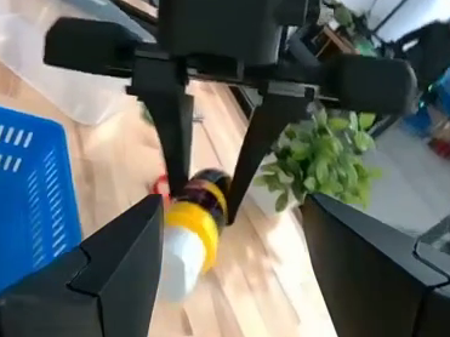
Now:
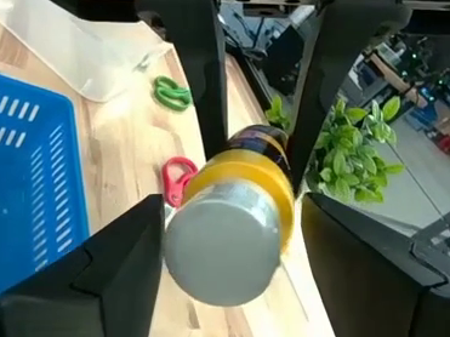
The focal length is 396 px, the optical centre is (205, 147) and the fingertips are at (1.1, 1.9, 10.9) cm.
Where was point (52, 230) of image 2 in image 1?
[49, 246]
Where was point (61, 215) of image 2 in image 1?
[57, 232]
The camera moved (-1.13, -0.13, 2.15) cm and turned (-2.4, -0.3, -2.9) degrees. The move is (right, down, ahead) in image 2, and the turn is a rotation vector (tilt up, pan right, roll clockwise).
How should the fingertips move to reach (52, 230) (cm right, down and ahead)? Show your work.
Match in image 1: (49, 246)
Lens distortion: small
Corrected for the turn = (49, 246) rotated by (2.4, 0.3, 2.9) degrees = (48, 221)
Shift in y = 221 - 230 = -9 px, too small to triangulate
Estimated depth ~ 24.2 cm
Right of the camera = (x - centre x) * depth / focal length = (52 - 205) * 24.2 / 396 = -9.3 cm
Down from the camera = (y - centre y) * depth / focal length = (230 - 147) * 24.2 / 396 = 5.1 cm
From the fingertips = (right, down, depth) - fingertips = (-9.3, 5.1, 24.2) - (1.1, 1.9, 10.9) = (-10.4, 3.2, 13.3) cm
Between the fingers? no
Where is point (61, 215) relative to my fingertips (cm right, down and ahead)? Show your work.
Match in image 1: (57, 232)
Lens distortion: small
Corrected for the turn = (57, 232) rotated by (2.4, 0.3, 2.9) degrees = (57, 207)
Shift in y = 207 - 215 = -8 px, too small to triangulate
Estimated depth ~ 24.1 cm
Right of the camera = (x - centre x) * depth / focal length = (61 - 205) * 24.1 / 396 = -8.8 cm
Down from the camera = (y - centre y) * depth / focal length = (215 - 147) * 24.1 / 396 = 4.1 cm
From the fingertips = (right, down, depth) - fingertips = (-8.8, 4.1, 24.1) - (1.1, 1.9, 10.9) = (-9.9, 2.2, 13.2) cm
Between the fingers? no
